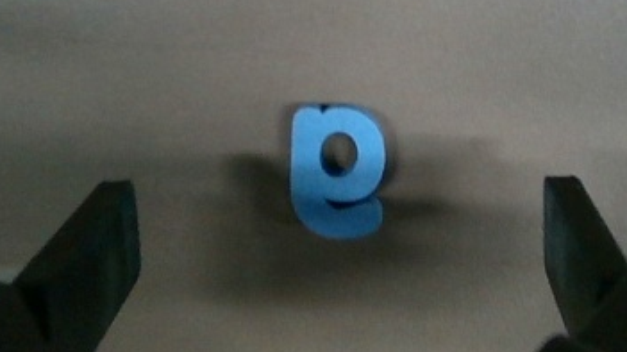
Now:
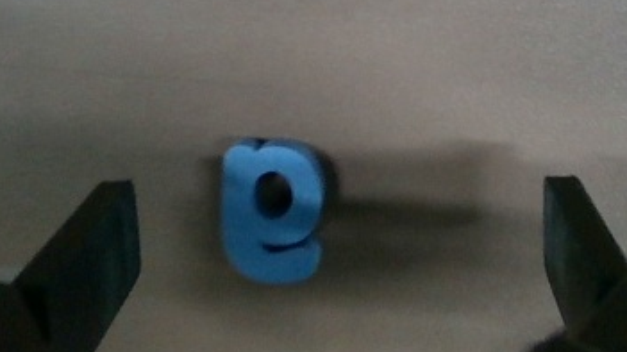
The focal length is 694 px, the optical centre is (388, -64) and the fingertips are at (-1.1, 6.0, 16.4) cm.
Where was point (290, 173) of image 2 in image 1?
[356, 133]
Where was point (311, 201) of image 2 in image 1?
[376, 159]
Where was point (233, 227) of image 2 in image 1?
[300, 184]
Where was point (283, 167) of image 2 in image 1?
[349, 127]
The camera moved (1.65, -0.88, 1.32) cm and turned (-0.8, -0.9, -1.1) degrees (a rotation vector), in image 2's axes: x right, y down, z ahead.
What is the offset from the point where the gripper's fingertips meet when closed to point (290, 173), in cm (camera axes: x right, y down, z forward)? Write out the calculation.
Same point in image 1: (356, 133)
Lens distortion: small
Without the rotation = (356, 133) rotated by (0.8, 0.9, 1.1) degrees = (363, 122)
Disparity in x = 363 − 290 = 73 px
Pixels from centre = 363 − 388 = -25 px
Depth = (focal length × move right − pixels from centre × move ahead) / disparity = (694 × 1.65 − (-25) × 1.32) / 73 = (1145.1 − (-33)) / 73 = 1178.1 / 73 = 16.1 cm
Right of the camera = (x − centre x) × depth / focal length = (290 − 388) × 16.1 / 694 = -2.3 cm
Down from the camera = (y − centre y) × depth / focal length = (173 − (-64)) × 16.1 / 694 = 5.5 cm
Offset = (right, down, depth) − fingertips = (-2.3, 5.5, 16.1) − (-1.1, 6.0, 16.4) = (-1.2, -0.5, -0.3) cm
Between the fingers? yes
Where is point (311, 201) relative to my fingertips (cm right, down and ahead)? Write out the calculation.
Same point in image 1: (376, 159)
Lens distortion: small
Without the rotation = (376, 159) rotated by (0.8, 0.9, 1.1) degrees = (383, 148)
Disparity in x = 383 − 311 = 72 px
Pixels from centre = 383 − 388 = -5 px
Depth = (focal length × move right − pixels from centre × move ahead) / disparity = (694 × 1.65 − (-5) × 1.32) / 72 = (1145.1 − (-6.6)) / 72 = 1151.7 / 72 = 16.0 cm
Right of the camera = (x − centre x) × depth / focal length = (311 − 388) × 16.0 / 694 = -1.8 cm
Down from the camera = (y − centre y) × depth / focal length = (201 − (-64)) × 16.0 / 694 = 6.1 cm
Offset = (right, down, depth) − fingertips = (-1.8, 6.1, 16.0) − (-1.1, 6.0, 16.4) = (-0.7, 0.1, -0.4) cm
Between the fingers? yes
